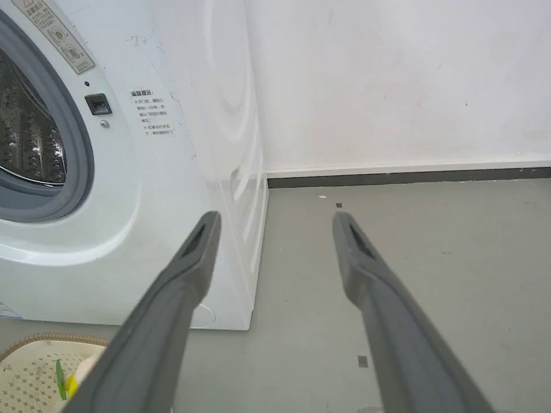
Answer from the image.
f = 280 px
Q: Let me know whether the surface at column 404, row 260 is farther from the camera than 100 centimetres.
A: No
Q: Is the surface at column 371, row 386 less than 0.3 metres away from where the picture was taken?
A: No
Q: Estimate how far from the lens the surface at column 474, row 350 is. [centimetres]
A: 51.0 centimetres
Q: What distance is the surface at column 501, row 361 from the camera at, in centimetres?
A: 49.0 centimetres
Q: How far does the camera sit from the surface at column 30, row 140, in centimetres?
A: 50.0 centimetres
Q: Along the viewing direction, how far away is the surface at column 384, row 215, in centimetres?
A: 80.9 centimetres
